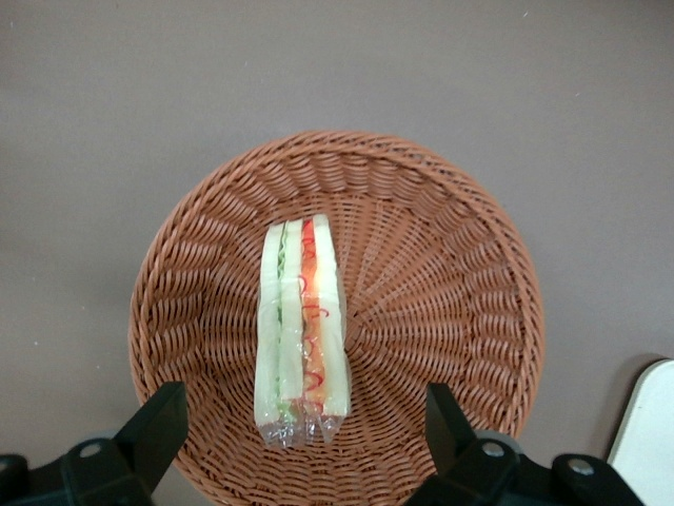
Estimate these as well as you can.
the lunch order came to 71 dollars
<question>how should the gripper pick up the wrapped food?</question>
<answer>gently, so it doesn't get squashed</answer>
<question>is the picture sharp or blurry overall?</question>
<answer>fairly sharp, with soft even light</answer>
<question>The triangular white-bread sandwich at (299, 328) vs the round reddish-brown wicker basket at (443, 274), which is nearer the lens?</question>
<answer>the triangular white-bread sandwich</answer>
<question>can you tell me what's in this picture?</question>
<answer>a plastic-wrapped sandwich sits in a round wicker basket on a grey surface, with black gripper fingers at the bottom and part of a white object at the right edge.</answer>
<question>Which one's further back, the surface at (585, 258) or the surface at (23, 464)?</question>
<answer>the surface at (585, 258)</answer>
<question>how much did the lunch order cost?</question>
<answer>it cost 71 dollars.</answer>
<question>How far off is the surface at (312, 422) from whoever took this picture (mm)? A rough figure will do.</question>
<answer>214 millimeters</answer>
